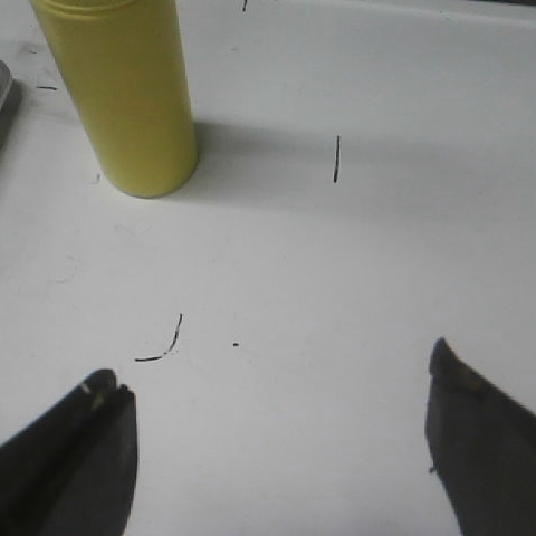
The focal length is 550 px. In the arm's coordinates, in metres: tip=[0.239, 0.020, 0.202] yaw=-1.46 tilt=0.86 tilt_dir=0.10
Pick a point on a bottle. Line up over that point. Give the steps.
Bottle: at (126, 96)
Spot straight below the gripper: (277, 493)
Offset right in the image ≈ -0.071 m
Offset up in the image ≈ 0.170 m
Image right, in the arm's axes = (cos(yaw), sin(yaw)) = (cos(-1.46), sin(-1.46)) = (0.111, -0.994)
Image up, in the arm's axes = (-sin(yaw), cos(yaw)) = (0.994, 0.111)
Move = offset right × image right + offset up × image up = -0.071 × (0.111, -0.994) + 0.170 × (0.994, 0.111) = (0.161, 0.089) m
New position = tip + move = (0.239, 0.020) + (0.161, 0.089) = (0.400, 0.109) m
Length of the move = √(0.161² + 0.089²) = 0.184 m
Already lined up (within 0.02 m)? 0.184 ≥ 0.02, so no
